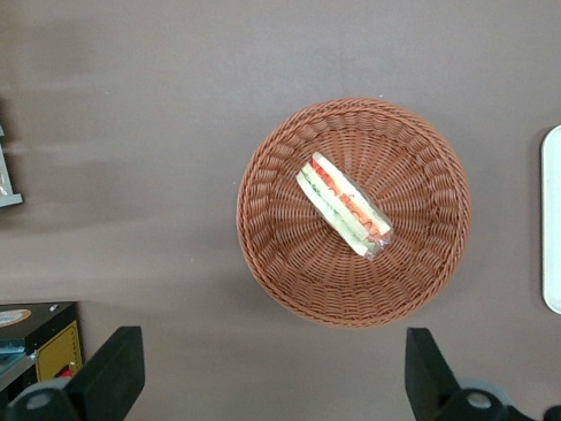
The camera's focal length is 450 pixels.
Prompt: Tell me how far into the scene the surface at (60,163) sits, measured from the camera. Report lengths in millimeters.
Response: 629 millimeters

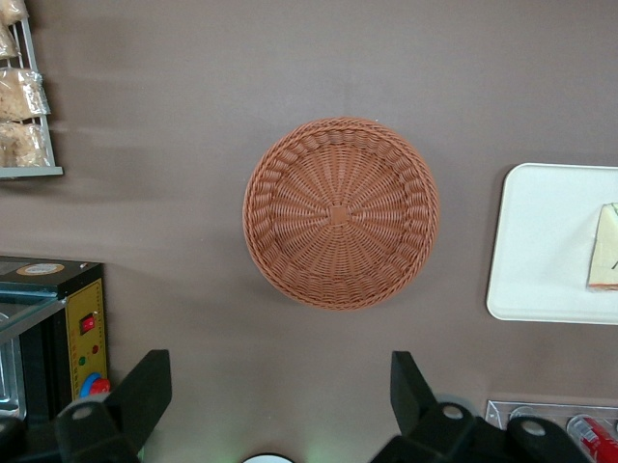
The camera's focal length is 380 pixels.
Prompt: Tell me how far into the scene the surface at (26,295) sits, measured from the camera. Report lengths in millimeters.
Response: 518 millimeters

